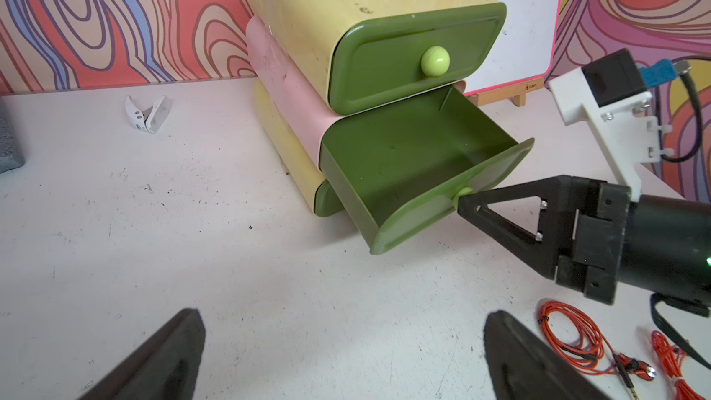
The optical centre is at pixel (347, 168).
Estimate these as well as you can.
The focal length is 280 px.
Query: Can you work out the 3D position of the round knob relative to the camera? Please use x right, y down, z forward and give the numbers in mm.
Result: (71, -86, 232)
